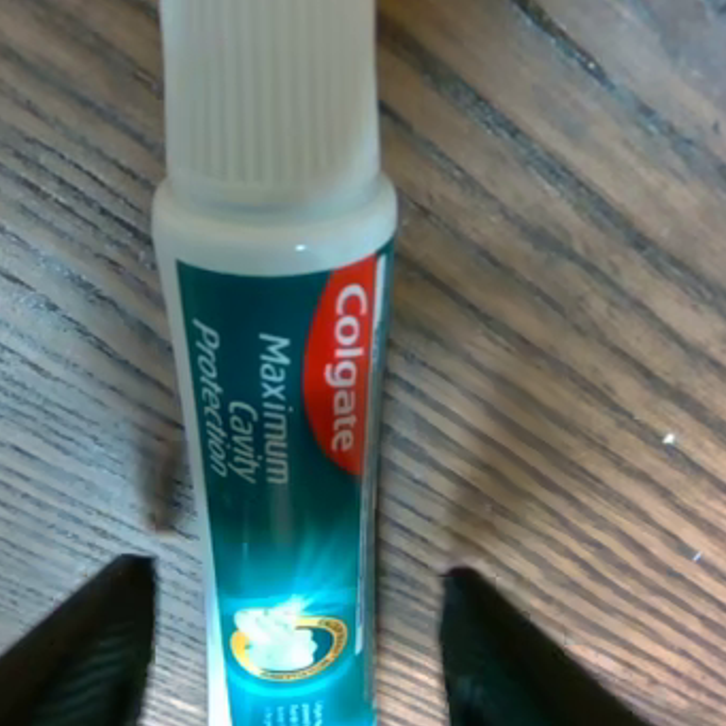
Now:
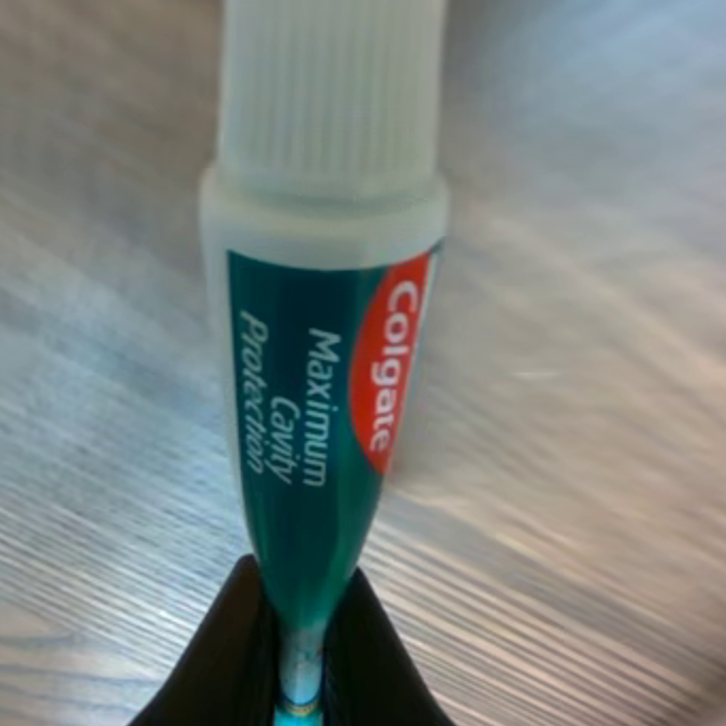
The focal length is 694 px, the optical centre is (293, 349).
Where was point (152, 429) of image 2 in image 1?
[70, 495]
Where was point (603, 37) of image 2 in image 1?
out of view
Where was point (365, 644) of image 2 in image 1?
on the gripper
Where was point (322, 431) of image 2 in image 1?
moved
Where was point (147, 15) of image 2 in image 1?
out of view
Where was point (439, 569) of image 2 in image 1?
hidden
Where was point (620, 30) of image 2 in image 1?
out of view
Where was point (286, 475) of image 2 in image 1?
on the gripper
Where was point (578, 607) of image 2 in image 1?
out of view
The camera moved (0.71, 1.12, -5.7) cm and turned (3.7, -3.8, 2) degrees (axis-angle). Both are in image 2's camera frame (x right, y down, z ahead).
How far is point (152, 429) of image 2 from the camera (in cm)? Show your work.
Same point in image 1: (70, 495)
Lens distortion: small
Without the rotation = (70, 495) rotated by (-3.7, 3.8, -2) degrees = (123, 546)
Shift in y = 546 - 429 = 117 px
Pixels from centre = 546 - 349 = 197 px
Depth = (focal length × move down - pixels from centre × move ahead) / shift = (694 × 1.12 - 197 × (-5.7)) / 117 = (777.28 - (-1122.9)) / 117 = 1900.18 / 117 = 16.2 cm
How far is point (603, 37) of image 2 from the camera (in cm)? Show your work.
Same point in image 1: out of view, so can't triangulate
Depth by eye ≈ 11.7 cm
